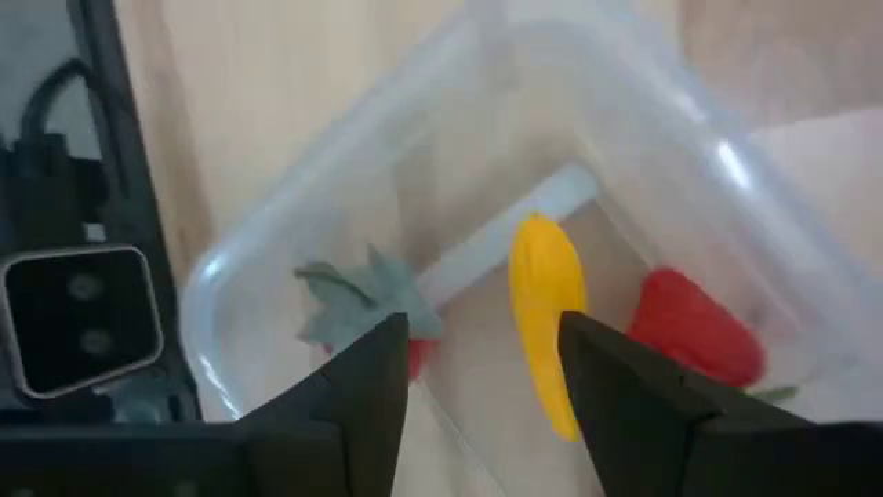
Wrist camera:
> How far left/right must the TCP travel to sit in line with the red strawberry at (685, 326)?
2 inches to the right
